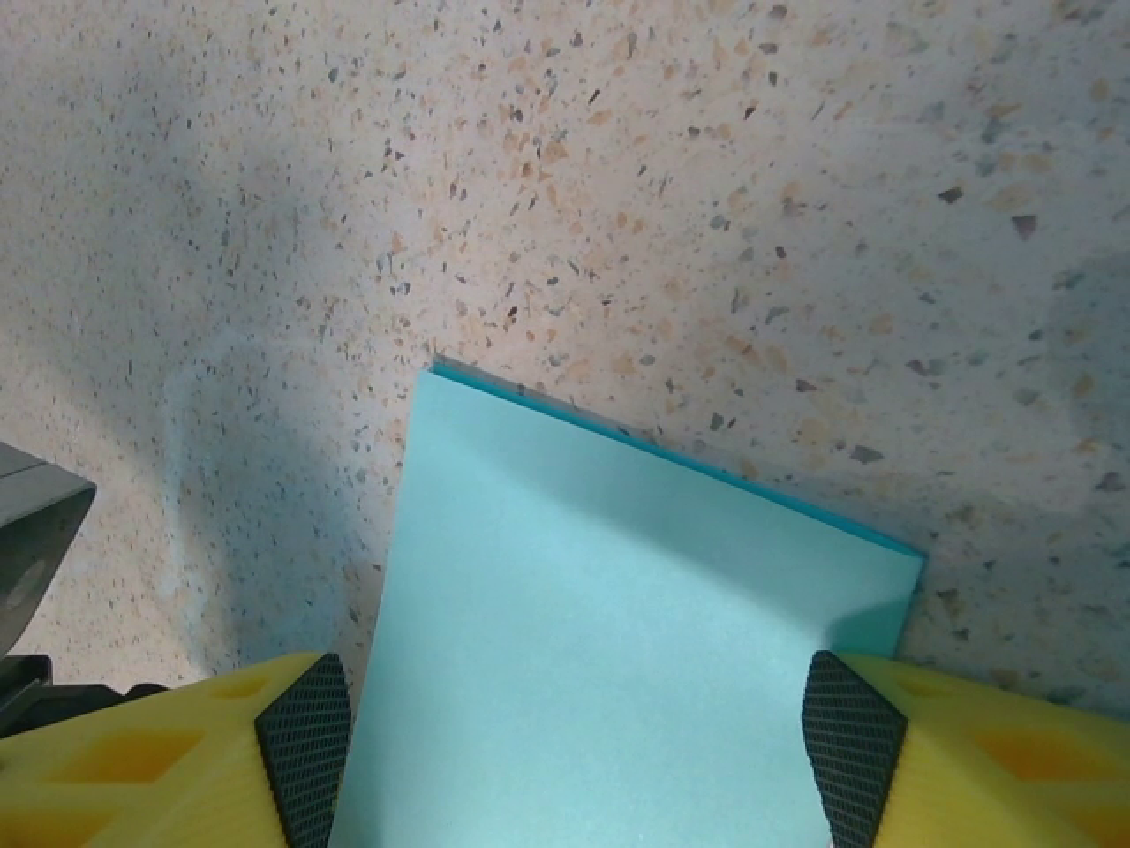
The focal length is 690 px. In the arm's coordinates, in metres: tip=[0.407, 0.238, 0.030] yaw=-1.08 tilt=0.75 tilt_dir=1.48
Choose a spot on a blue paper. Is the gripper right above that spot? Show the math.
Blue paper: pixel (606, 617)
Where the gripper would land: (663, 638)
Error right in the picture ≈ -0.011 m
Error up in the picture ≈ 0.000 m
Picture right, in the arm's axes = (cos(yaw), sin(yaw)) = (cos(-1.08), sin(-1.08)) = (0.471, -0.882)
Picture up, in the arm's axes = (-sin(yaw), cos(yaw)) = (0.882, 0.471)
Move = error right · picture right + error up · picture up = -0.011 · (0.471, -0.882) + 0.000 · (0.882, 0.471) = (-0.005, 0.010) m
New position = tip + move = (0.407, 0.238) + (-0.005, 0.010) = (0.402, 0.248) m
Distance to move = √((-0.005)² + 0.010²) = 0.011 m
Lined up (within 0.02 m)? 0.011 < 0.02, so yes
